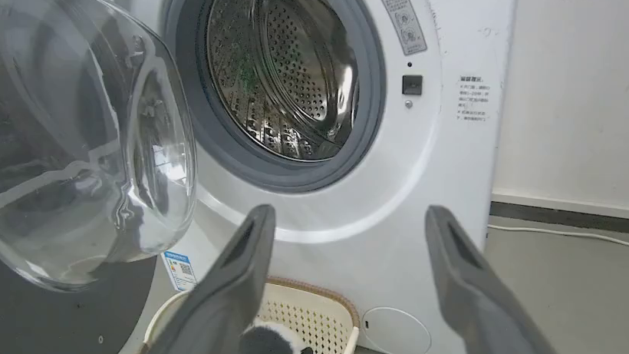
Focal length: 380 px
Looking at this photo, what's the depth of the washing machine @ (403, 176)? Tell me briefly.
Answer: Close to 47.4 cm.
From this vantage point, how far off is point (500, 36)? Tell me briefly.
Answer: About 34.6 cm.
dist the washing machine @ (403, 176) to point (500, 36)? Tell me briefly.
Answer: Straight line: 19.3 cm.
Report the depth value at point (241, 18). Tell me briefly.
Answer: I'd estimate 66.7 cm.
How far is point (337, 8) from me, looking through this camera? Tell me briefly.
Answer: 42.1 cm, roughly.
